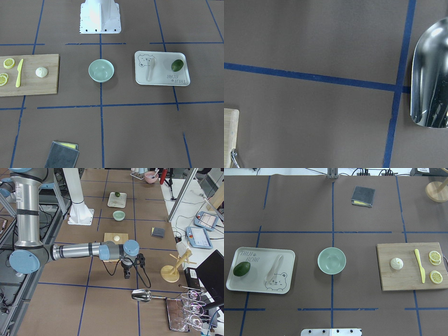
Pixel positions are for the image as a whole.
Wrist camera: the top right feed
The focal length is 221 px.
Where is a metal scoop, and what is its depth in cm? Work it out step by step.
Pixel: (443, 76)
Opposite edges: (443, 18), (443, 127)
Apparent size = 127 - 18 = 109 px
Physical size ≈ 14.1 cm
Distance = focal length * physical size / apparent size = 221 * 14.1 / 109 = 28.6 cm
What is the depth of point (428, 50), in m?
0.29
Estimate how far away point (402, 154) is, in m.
0.33
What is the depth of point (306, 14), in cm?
33.4
